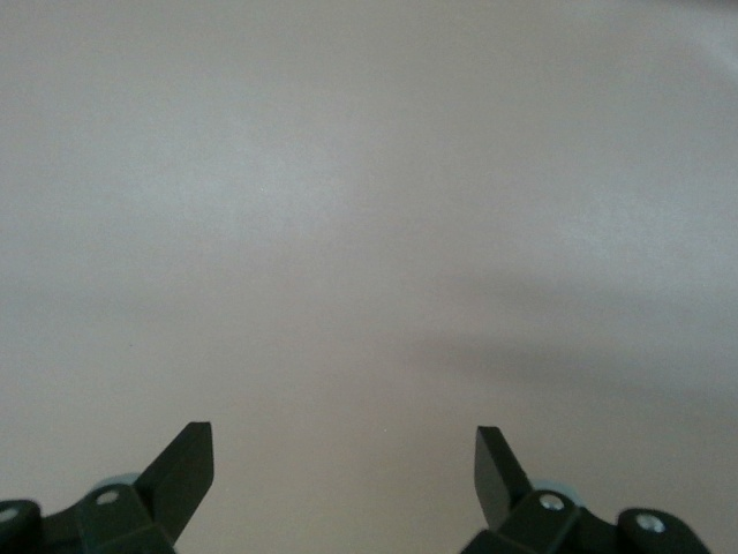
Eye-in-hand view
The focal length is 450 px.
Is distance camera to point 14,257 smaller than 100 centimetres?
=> Yes.
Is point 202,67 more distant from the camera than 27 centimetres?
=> Yes.
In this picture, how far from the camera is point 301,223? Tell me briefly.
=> The estimated depth of point 301,223 from the camera is 56.4 centimetres.
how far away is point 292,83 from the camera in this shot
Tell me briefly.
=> Along the camera's viewing axis, point 292,83 is 54.7 centimetres out.
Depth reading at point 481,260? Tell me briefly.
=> Along the camera's viewing axis, point 481,260 is 55.9 centimetres out.
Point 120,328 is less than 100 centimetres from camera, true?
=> Yes.
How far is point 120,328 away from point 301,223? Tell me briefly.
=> Point 120,328 and point 301,223 sit about 28.0 centimetres from each other.
